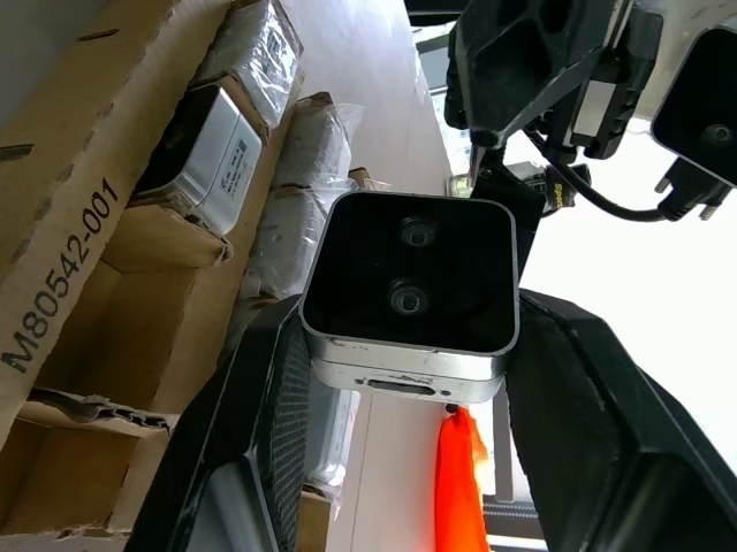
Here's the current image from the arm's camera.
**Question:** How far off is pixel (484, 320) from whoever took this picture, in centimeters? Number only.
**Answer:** 8.7

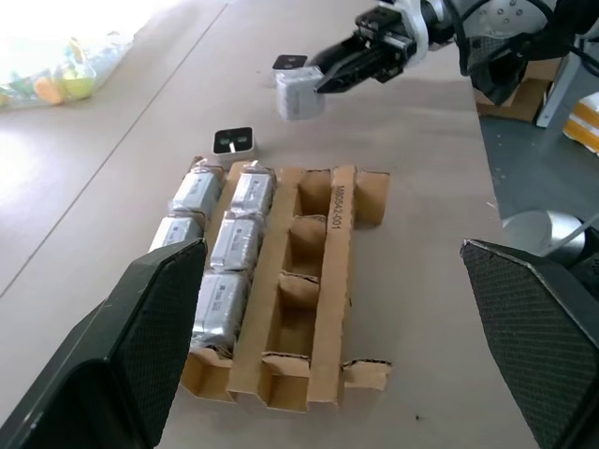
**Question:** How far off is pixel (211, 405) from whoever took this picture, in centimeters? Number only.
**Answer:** 21.3

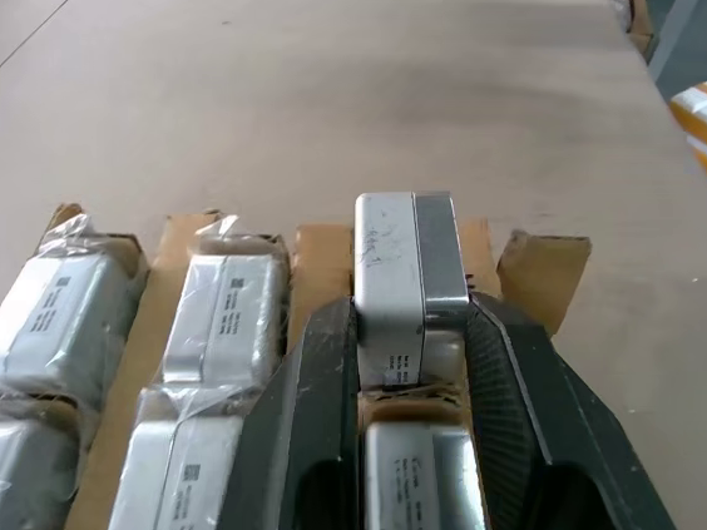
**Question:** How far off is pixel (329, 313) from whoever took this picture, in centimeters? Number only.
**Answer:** 9.3

